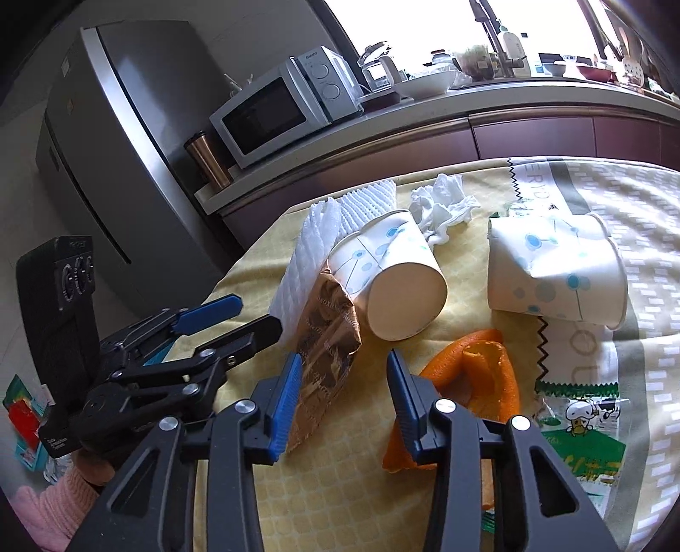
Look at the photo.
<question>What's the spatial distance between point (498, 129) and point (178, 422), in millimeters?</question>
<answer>Just about 638 millimetres.</answer>
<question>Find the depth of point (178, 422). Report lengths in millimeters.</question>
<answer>64 millimetres or so.</answer>
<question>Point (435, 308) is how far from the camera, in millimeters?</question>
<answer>Estimated at 149 millimetres.</answer>
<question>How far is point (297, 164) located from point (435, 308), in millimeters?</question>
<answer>I get 545 millimetres.</answer>
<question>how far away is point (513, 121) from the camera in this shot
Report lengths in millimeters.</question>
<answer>369 millimetres or so.</answer>
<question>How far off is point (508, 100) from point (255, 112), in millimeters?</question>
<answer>Straight line: 705 millimetres.</answer>
